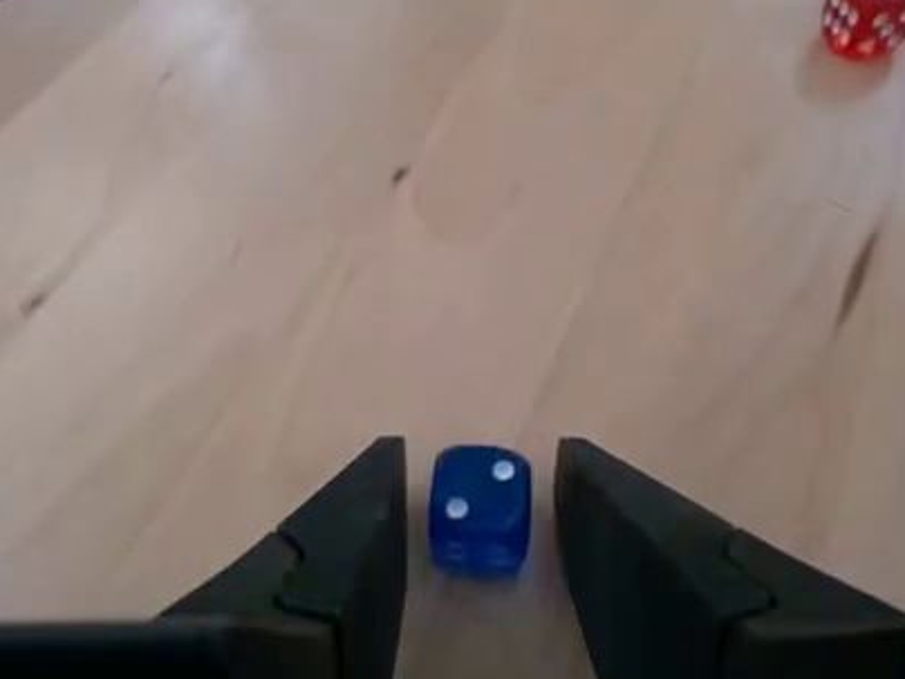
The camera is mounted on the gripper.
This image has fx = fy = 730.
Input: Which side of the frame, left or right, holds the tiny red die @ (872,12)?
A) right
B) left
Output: A
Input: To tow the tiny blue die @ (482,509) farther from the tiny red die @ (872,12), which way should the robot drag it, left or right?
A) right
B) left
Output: B
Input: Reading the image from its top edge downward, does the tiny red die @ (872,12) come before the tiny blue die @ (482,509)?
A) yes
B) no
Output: A
